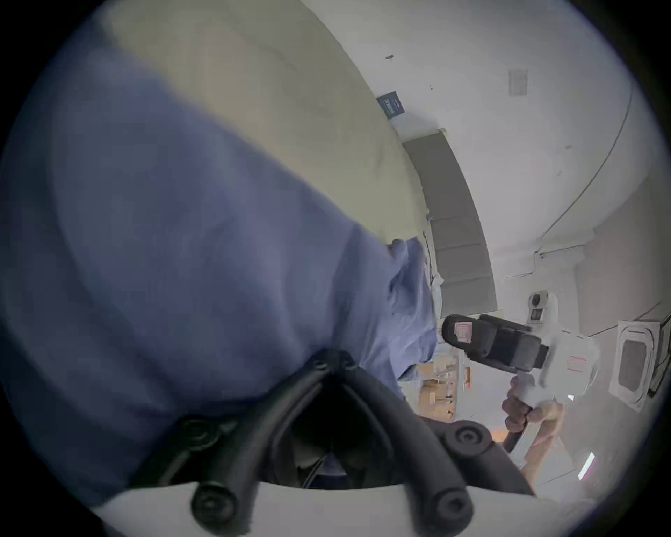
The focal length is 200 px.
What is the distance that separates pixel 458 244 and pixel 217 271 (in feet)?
3.273

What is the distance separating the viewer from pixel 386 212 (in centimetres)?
31.1

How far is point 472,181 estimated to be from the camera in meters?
1.512

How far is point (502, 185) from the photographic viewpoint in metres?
1.482

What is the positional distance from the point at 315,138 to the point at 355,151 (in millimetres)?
99

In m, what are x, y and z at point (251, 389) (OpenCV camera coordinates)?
(-0.038, 0.054, 0.073)

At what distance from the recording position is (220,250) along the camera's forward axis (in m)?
0.074

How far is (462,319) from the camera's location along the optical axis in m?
0.183

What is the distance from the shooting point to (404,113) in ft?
3.075

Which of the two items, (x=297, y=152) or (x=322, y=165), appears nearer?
(x=297, y=152)

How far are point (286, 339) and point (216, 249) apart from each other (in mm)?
53

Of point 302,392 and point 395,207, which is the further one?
point 395,207

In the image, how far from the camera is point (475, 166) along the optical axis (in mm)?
1316

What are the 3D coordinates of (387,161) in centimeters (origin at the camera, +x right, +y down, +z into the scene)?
(11.9, -25.1, 40.8)

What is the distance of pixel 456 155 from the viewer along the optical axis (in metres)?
1.232

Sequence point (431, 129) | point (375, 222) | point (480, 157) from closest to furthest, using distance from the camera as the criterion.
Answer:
1. point (375, 222)
2. point (431, 129)
3. point (480, 157)

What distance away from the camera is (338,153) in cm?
18.5

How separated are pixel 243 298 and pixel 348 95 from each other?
1.252ft

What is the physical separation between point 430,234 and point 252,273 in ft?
3.073

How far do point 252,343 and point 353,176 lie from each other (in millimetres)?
200

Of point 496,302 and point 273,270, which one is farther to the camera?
point 496,302

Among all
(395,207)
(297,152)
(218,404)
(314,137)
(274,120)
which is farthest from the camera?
(395,207)

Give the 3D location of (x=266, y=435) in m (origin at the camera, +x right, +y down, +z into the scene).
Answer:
(-0.022, 0.053, 0.046)
